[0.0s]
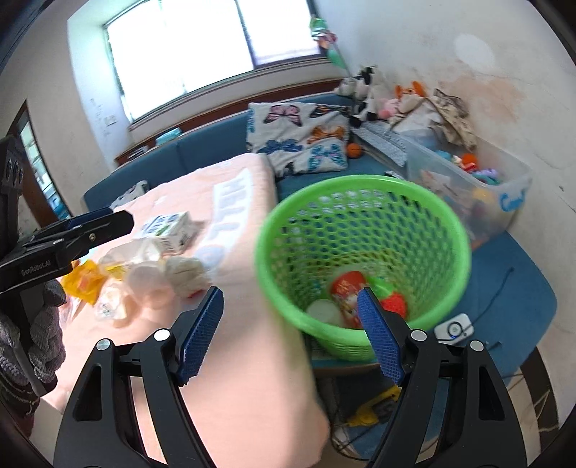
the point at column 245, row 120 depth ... 119.5cm
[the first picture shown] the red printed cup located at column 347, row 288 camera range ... 38.1cm
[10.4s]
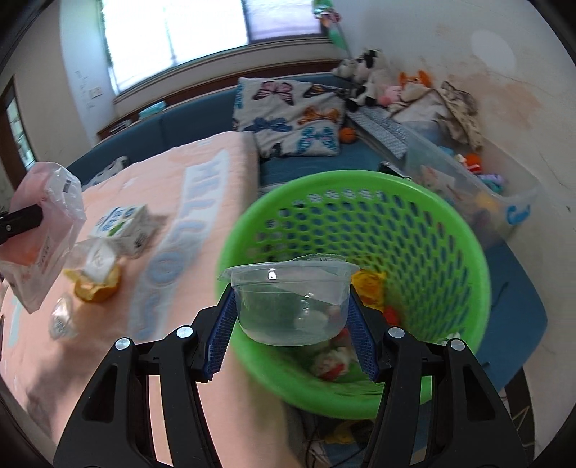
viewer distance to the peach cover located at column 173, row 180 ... 38.3cm
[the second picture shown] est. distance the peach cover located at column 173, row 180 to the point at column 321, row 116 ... 90.5cm
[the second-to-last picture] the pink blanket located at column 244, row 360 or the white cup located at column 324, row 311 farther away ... The white cup
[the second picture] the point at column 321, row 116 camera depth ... 103.0cm
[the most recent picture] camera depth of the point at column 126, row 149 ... 107.5cm
